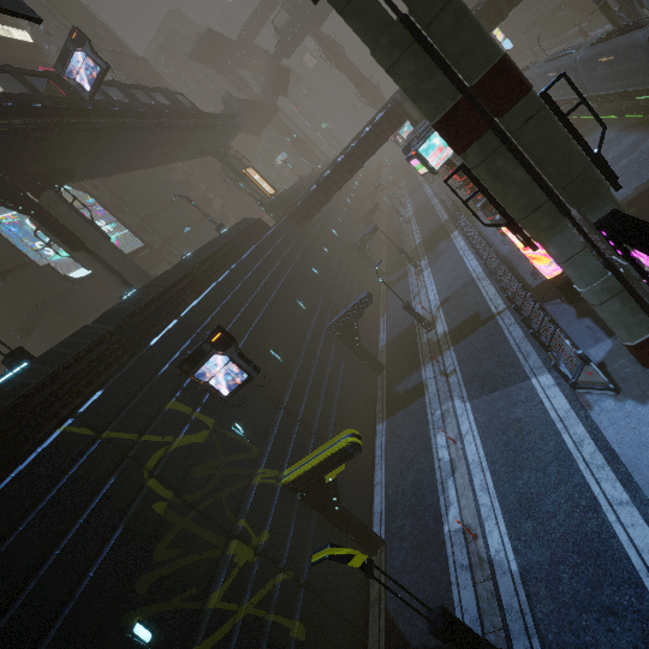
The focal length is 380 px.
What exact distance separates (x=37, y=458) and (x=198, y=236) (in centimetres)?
3510

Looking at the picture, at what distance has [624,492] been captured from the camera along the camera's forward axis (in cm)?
1069

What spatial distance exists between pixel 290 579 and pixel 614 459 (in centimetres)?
1036

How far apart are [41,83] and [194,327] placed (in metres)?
19.6

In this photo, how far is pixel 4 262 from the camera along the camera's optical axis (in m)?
24.0

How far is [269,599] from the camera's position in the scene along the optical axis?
1191 centimetres

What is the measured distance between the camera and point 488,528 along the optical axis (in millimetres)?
12963

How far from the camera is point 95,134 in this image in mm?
22137

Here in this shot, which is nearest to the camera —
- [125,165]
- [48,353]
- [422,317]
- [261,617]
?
[261,617]

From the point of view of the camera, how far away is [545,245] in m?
11.1

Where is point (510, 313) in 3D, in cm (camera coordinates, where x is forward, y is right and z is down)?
(1995, 953, -64)

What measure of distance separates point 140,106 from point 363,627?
32.9m

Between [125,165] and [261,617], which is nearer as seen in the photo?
[261,617]

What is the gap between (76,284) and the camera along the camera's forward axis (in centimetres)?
2614

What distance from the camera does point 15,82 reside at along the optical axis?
120ft

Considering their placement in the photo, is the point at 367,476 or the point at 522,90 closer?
the point at 522,90

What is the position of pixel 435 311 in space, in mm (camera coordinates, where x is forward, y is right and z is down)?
(26503, 7606, -936)

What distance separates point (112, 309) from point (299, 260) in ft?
52.1

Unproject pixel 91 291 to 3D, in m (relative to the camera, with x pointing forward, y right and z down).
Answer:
(27.04, -16.61, -2.42)

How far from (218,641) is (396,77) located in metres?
15.1

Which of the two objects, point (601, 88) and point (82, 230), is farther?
point (601, 88)

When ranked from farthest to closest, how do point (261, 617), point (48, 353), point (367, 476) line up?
point (367, 476)
point (48, 353)
point (261, 617)

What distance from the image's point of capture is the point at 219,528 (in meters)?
12.4
